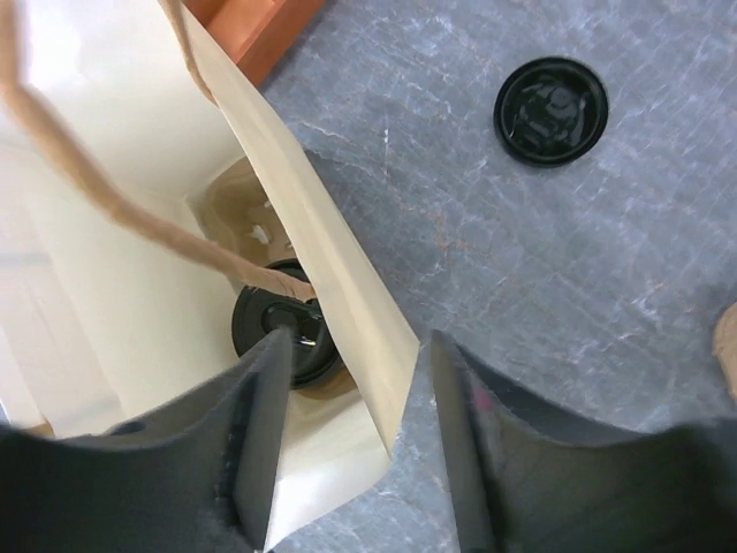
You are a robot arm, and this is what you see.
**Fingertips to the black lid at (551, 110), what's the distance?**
roughly 330 millimeters

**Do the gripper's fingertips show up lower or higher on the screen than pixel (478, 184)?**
In the picture, the gripper's fingertips appear lower than pixel (478, 184).

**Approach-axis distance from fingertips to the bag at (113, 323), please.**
Looks like 48 millimeters.

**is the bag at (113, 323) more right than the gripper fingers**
No

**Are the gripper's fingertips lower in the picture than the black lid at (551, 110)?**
Yes.

